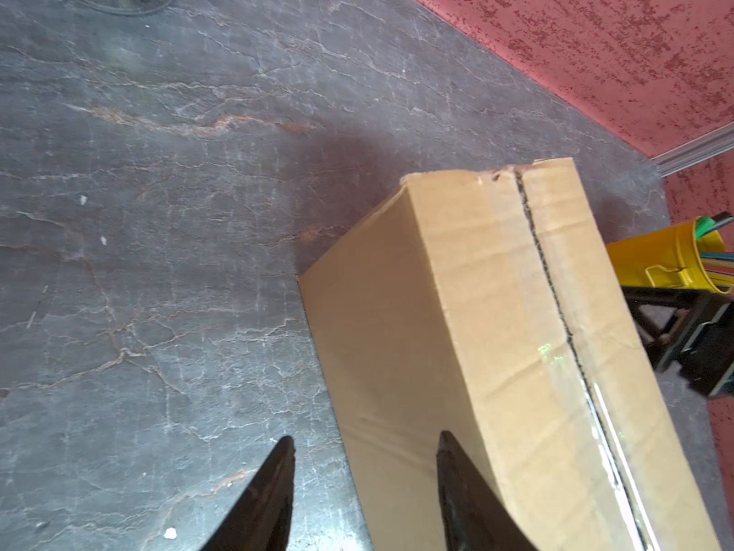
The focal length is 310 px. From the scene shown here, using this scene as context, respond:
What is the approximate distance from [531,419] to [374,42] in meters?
0.397

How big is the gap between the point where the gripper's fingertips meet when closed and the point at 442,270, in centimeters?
6.6

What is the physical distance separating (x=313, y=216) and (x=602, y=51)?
21.20 inches

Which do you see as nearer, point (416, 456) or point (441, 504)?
point (441, 504)

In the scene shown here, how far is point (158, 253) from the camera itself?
8.75 inches

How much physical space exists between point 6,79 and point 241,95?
5.86 inches

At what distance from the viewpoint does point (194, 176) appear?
0.800 ft

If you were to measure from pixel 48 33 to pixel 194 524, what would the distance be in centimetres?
33.4

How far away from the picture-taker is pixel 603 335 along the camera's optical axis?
15.9 centimetres

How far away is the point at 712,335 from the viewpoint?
22.4 cm

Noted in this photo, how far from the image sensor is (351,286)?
0.585ft

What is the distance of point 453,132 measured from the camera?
39.3 cm

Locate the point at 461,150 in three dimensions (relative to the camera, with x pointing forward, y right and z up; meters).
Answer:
(0.391, 0.119, 0.147)

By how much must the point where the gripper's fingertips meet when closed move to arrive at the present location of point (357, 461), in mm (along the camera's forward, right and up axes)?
(133, -6, -77)

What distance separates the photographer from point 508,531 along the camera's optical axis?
0.199 feet

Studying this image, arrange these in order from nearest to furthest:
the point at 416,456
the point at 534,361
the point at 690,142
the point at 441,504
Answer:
the point at 441,504 < the point at 534,361 < the point at 416,456 < the point at 690,142

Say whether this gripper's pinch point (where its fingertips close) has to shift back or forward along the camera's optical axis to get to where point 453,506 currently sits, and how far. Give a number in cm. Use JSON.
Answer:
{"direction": "back", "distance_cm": 1.7}

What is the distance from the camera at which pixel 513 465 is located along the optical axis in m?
0.115

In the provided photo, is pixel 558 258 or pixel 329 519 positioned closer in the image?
pixel 558 258

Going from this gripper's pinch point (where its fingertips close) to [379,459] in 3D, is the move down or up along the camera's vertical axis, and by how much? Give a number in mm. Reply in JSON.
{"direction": "down", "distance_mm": 58}

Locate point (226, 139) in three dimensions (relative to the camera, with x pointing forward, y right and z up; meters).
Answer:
(0.261, -0.119, 0.107)

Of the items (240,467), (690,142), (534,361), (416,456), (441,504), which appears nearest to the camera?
(441,504)

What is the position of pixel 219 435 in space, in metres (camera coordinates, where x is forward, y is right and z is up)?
(0.215, -0.103, -0.104)

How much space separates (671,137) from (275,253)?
32.56 inches

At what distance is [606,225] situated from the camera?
0.509m

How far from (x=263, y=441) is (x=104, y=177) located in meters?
0.209

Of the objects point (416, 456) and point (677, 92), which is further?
point (677, 92)
